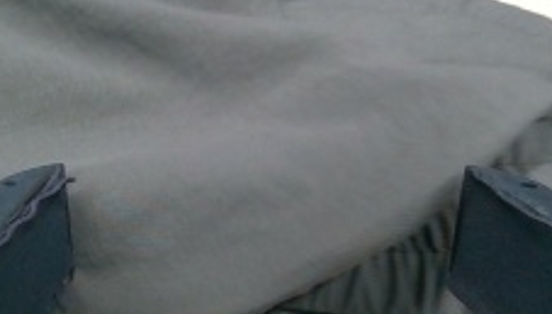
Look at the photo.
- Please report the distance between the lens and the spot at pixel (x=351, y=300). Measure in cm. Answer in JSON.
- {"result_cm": 12.8}
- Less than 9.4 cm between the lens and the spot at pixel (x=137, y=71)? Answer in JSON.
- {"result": false}
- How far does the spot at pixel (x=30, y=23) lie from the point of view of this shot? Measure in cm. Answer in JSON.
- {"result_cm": 14.2}
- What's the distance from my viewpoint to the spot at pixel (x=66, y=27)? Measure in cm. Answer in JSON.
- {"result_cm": 14.3}
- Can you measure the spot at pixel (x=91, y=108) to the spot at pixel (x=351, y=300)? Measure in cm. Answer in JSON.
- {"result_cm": 8.1}
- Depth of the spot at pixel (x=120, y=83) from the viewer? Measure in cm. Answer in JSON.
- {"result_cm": 13.9}
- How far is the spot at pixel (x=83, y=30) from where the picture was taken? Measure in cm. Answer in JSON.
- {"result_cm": 14.3}
